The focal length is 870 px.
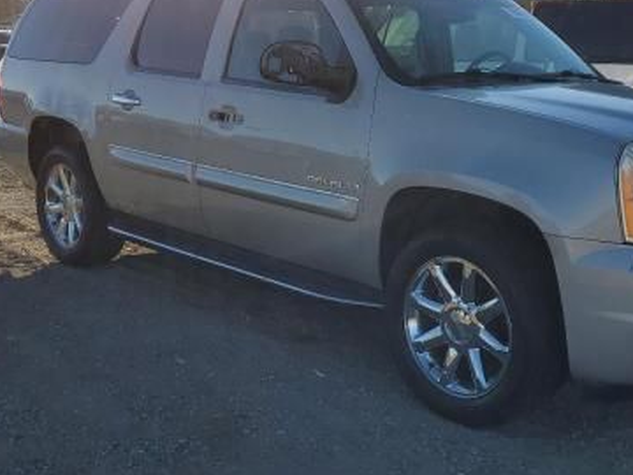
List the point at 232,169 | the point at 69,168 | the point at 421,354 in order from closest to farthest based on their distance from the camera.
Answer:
1. the point at 421,354
2. the point at 232,169
3. the point at 69,168

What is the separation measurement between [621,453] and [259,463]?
1404 mm

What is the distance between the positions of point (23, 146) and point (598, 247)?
4.37 meters

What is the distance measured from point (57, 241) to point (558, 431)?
3751mm

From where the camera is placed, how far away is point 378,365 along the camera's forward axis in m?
4.25

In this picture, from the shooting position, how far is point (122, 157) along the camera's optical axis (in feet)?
17.0

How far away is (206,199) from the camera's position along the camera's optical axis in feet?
15.2

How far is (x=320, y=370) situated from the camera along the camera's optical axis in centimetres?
417

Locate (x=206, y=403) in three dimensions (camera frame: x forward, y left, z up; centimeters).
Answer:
(380, 47, -71)

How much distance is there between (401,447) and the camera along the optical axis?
343 centimetres

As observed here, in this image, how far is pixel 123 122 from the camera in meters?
5.11

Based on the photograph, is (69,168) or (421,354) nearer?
(421,354)

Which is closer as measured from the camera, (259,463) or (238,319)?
(259,463)

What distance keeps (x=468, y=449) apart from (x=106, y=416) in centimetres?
149

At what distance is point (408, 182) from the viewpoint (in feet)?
11.7

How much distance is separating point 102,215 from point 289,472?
291 cm

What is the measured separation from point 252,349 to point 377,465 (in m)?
1.27

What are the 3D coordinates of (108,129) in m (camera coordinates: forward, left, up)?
(5.25, 1.24, 0.65)

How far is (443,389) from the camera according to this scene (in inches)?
143

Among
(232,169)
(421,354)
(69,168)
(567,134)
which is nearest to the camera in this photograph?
(567,134)

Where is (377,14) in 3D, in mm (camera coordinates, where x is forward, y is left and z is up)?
(4089, -289, 1063)

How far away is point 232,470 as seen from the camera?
3252 mm
